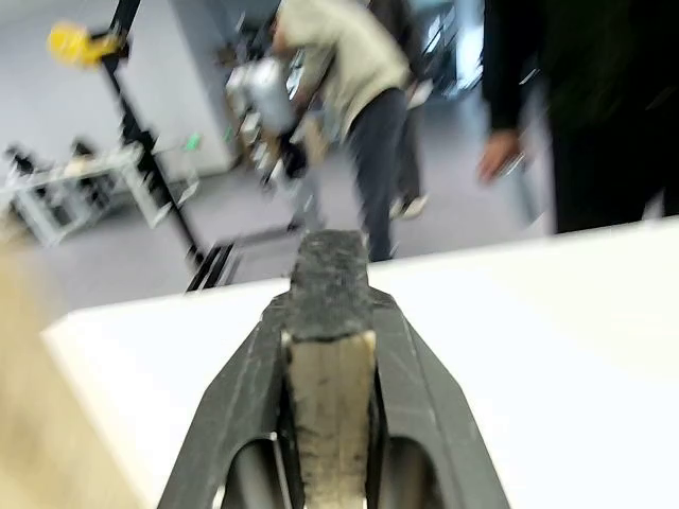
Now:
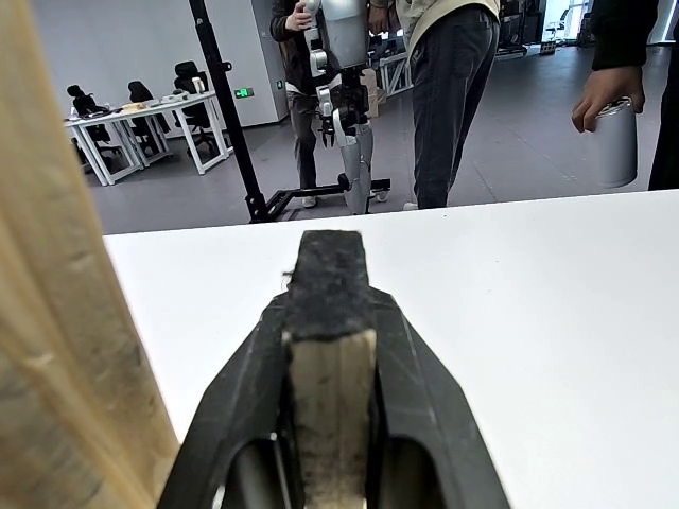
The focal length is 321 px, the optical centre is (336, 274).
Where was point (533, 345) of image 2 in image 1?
hidden
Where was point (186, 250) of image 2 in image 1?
[142, 339]
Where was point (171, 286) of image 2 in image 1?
[130, 379]
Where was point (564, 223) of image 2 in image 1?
[453, 291]
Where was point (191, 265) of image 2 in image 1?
[148, 355]
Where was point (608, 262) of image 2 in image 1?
[480, 325]
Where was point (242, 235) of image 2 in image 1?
[194, 319]
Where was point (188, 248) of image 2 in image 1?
[144, 337]
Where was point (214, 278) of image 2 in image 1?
[170, 367]
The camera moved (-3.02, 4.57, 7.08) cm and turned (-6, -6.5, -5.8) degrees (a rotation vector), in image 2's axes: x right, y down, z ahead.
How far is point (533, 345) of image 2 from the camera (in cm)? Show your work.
Same point in image 1: hidden, so can't triangulate
Depth ≈ 20.5 cm
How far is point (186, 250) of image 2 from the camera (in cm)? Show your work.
Same point in image 1: (142, 339)
Lens distortion: small
With the camera's turn undone = (142, 339) rotated by (6, 6.5, 5.8) degrees = (187, 285)
Disparity in y = 285 − 250 = 35 px
Pixels from centre = 285 − 274 = 11 px
Depth = (focal length × move down − pixels from centre × move ahead) ÷ disparity = (321 × 4.57 − 11 × 7.08) ÷ 35 = (1466.97 − 77.88) ÷ 35 = 1389.09 ÷ 35 = 39.7 cm
